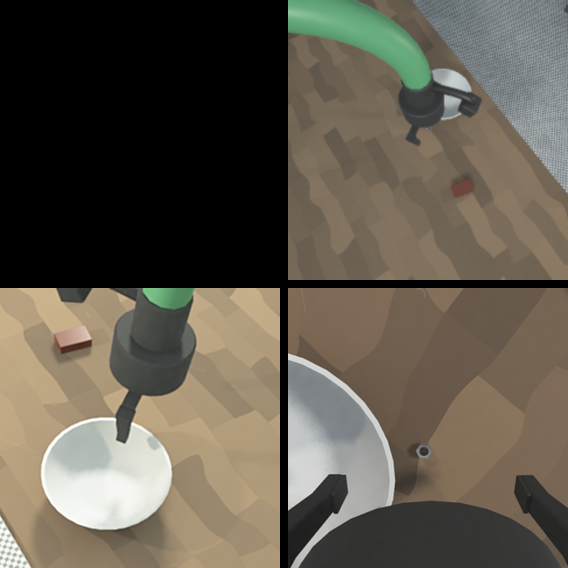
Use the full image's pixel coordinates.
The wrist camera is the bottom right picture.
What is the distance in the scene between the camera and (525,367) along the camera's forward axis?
174 millimetres

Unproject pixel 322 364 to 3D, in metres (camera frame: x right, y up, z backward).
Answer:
(-0.068, 0.041, -0.178)

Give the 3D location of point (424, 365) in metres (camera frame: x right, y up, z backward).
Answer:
(-0.002, 0.040, -0.176)

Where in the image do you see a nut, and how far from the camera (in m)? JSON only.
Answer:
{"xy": [422, 454], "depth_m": 0.190}

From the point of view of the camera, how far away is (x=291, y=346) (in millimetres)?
175

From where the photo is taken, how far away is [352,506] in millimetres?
192

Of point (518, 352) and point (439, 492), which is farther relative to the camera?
point (439, 492)

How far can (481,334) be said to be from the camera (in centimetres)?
16.9

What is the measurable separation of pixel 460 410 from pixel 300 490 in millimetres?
129

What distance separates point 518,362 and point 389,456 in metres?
0.101

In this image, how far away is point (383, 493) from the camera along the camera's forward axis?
169 mm

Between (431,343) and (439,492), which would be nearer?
(431,343)

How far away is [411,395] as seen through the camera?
0.597ft

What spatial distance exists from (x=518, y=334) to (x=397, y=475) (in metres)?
0.126

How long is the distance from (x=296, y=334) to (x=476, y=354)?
0.372ft

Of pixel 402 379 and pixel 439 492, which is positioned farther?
pixel 439 492

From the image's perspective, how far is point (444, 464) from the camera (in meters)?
0.196

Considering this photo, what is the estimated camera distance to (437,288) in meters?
0.162

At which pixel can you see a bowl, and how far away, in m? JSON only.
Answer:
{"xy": [312, 442], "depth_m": 0.190}
